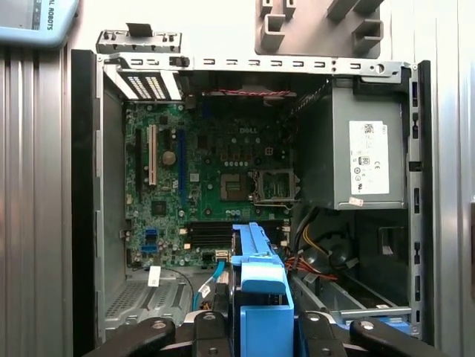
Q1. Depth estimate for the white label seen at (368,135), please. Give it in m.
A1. From the viewpoint of this photo, the white label seen at (368,135) is 0.312m away.

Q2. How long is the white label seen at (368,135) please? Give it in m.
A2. Physically, the white label seen at (368,135) is about 0.077m in length.

